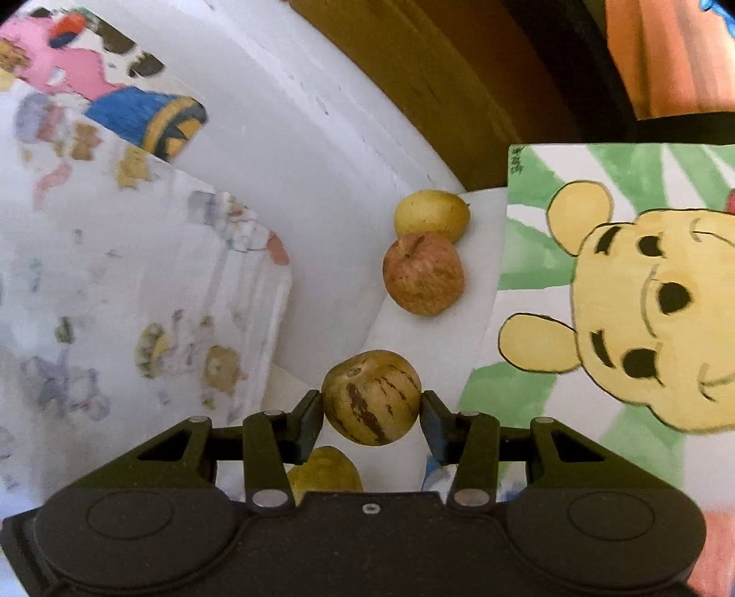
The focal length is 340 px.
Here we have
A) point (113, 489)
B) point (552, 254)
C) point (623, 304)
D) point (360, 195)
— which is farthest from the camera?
point (360, 195)

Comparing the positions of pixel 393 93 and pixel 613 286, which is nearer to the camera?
pixel 613 286

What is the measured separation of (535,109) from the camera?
268 mm

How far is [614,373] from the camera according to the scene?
154 mm

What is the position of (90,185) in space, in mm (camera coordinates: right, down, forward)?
(-176, -83, 149)

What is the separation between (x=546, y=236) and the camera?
22.5cm

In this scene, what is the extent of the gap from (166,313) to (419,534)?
0.20 metres

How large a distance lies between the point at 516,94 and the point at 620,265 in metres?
0.18

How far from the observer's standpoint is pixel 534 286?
221mm

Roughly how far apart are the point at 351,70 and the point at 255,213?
5.79 inches

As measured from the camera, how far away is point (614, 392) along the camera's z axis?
148mm

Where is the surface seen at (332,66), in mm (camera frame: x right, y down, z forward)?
(-33, -212, 232)

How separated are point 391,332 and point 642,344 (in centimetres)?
20.4

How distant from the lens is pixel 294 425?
100 mm

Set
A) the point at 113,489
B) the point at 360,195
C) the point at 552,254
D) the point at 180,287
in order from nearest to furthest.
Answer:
the point at 113,489, the point at 180,287, the point at 552,254, the point at 360,195

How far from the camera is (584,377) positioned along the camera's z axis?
16.7cm

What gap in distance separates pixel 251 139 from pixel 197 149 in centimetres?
4.6

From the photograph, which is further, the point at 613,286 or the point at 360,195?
the point at 360,195

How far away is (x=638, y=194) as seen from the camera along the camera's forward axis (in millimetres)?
178

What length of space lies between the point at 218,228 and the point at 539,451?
215mm

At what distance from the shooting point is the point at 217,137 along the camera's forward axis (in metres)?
0.22

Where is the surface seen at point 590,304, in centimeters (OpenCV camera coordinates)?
(13.7, -0.8, 18.4)

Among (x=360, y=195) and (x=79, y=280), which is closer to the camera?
(x=79, y=280)
